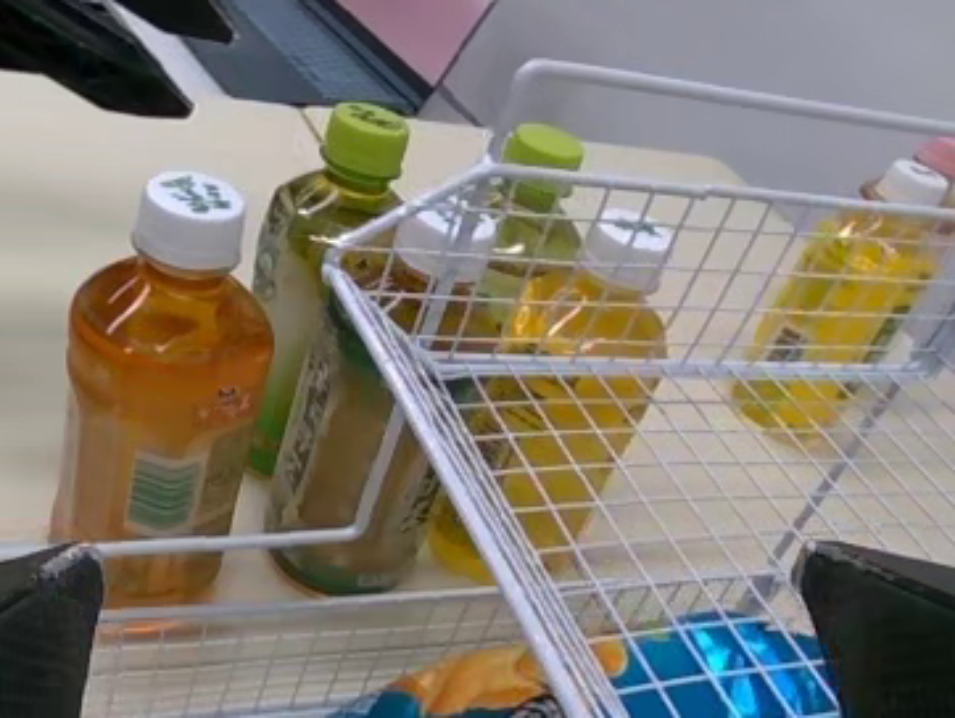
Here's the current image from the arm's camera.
Query: Would pulling the white cap at [191, 223] to the right bring it closer to the centre of the photo?
Result: yes
Query: Moving the white cap at [191, 223] away from the photo's centre by pulling: which side is the puller on, right or left?
Result: left
Query: Suppose the photo fades out column by column, beginning on the left. Is the green bottle at [325, 204] gone before the middle of the picture?
Result: yes
Query: In photo terms, if a rope tied to the green bottle at [325, 204] is pulled rightwards, does the green bottle at [325, 204] move away from the centre or toward the centre?
Result: toward the centre
